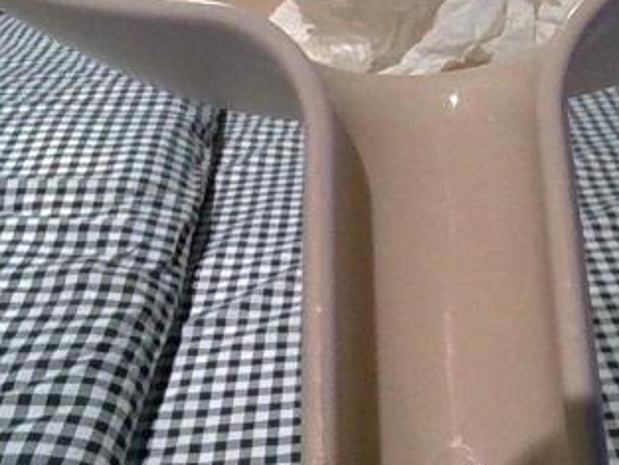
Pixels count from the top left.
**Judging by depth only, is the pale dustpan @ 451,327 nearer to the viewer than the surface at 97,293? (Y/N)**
Y

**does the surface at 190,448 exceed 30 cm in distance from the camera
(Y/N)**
Y

